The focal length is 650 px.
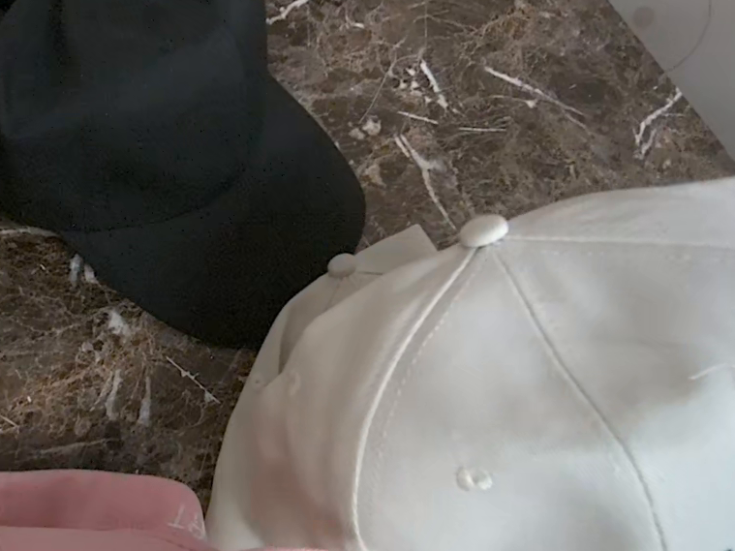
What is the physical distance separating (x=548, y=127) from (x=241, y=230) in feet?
0.935

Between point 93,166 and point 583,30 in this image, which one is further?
point 583,30

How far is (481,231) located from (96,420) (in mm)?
185

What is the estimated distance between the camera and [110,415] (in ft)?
0.952

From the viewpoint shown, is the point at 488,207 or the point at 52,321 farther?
the point at 488,207

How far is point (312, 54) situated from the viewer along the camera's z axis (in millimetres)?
455

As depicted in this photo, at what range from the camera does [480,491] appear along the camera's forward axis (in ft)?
0.701

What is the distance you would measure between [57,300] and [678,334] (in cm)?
24.8

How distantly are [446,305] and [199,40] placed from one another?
0.500ft

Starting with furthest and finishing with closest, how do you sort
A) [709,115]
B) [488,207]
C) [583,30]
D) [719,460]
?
[709,115], [583,30], [488,207], [719,460]

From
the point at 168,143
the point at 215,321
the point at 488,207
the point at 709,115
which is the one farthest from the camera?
the point at 709,115

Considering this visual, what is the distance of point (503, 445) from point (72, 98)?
0.194 metres

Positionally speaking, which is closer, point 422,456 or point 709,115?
point 422,456

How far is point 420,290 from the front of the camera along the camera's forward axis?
0.754ft

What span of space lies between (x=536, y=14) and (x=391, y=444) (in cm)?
46.8

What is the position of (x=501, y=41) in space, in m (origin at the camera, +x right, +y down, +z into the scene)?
(0.092, -0.168, 0.559)

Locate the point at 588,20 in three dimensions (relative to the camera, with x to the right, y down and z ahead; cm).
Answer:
(16.9, -19.7, 62.6)

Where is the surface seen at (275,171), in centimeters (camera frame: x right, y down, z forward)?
(-5.3, -5.4, 36.6)

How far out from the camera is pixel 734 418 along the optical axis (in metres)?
0.214

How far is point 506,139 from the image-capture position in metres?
0.514

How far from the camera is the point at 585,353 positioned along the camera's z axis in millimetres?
221

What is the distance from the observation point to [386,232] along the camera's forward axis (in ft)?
1.393

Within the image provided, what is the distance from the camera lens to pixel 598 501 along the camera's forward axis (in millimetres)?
214
